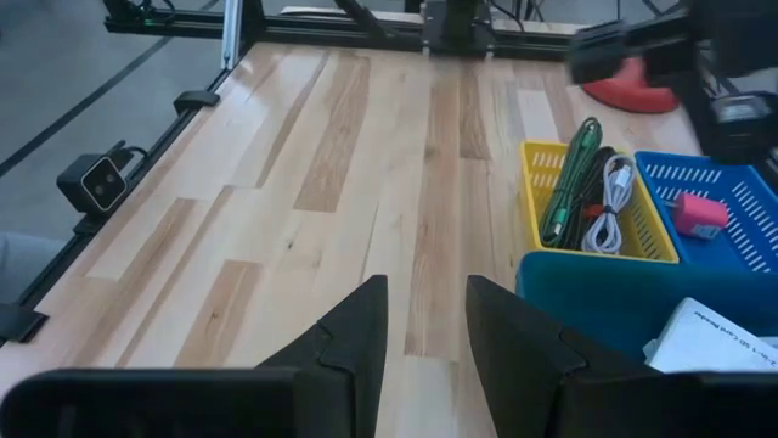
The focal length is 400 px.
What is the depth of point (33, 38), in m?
2.61
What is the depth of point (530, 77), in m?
0.64
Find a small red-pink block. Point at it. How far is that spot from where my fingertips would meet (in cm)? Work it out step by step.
Where the fingertips would meet: at (428, 289), depth ≈ 10.9 cm
Small red-pink block: at (699, 215), depth ≈ 38.4 cm
Ahead = object depth - fingertip depth = 38.4 - 10.9 = 27.5 cm
Right of the fingertips ≈ 29.2 cm
Down from the fingertips ≈ -2.4 cm
Straight-line distance = √(ahead² + right² + down²) = √(27.5² + 29.2² + (-2.4)²) = 40.2 cm
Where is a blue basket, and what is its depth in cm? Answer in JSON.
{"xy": [728, 183], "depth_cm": 40.4}
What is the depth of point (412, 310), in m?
0.34
